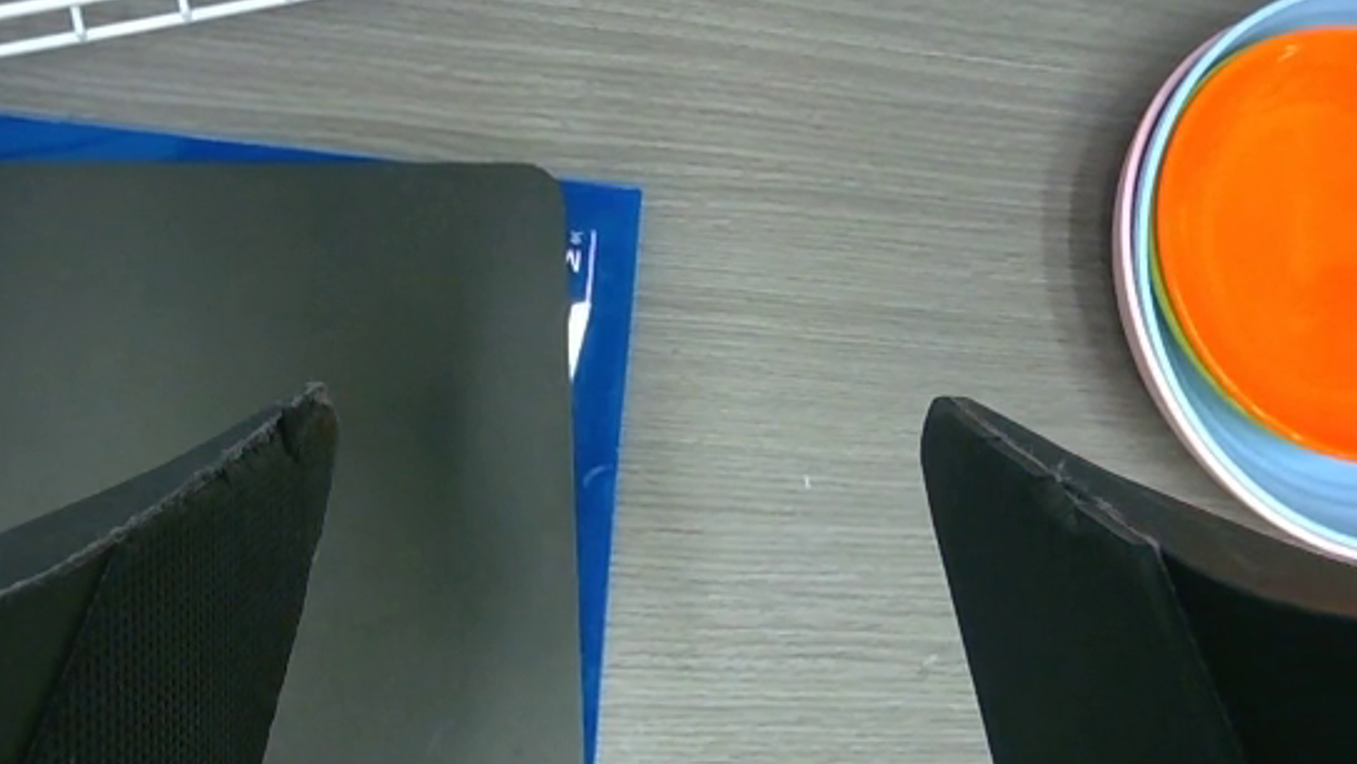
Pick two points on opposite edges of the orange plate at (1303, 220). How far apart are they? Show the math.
Physical size ≈ 14.4 cm
Edges: (1305, 31), (1305, 445)
Size in pixels = 445 - 31 = 414 px
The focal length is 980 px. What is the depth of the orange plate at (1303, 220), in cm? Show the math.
Distance from the camera = focal length × physical size / size in pixels = 980 × 14.4 / 414 = 34.1 cm
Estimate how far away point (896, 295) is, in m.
0.332
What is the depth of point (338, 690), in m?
0.273
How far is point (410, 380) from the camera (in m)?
0.288
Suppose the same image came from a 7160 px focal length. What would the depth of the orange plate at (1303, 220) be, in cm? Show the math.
Distance from the camera = focal length × physical size / size in pixels = 7160 × 14.4 / 414 = 249.0 cm
